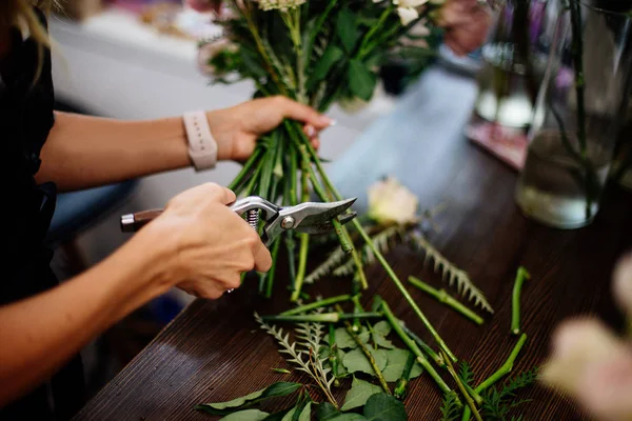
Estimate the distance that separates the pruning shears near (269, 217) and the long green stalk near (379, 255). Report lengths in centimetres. approx. 10.5 centimetres
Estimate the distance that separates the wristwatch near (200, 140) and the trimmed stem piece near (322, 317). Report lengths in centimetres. approx. 22.3 centimetres
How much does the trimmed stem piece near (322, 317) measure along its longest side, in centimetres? approx. 10.4 centimetres
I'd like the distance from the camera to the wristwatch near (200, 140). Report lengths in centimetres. approx. 80.4 centimetres
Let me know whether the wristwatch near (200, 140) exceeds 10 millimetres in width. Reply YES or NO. YES
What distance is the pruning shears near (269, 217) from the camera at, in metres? approx. 0.679 metres
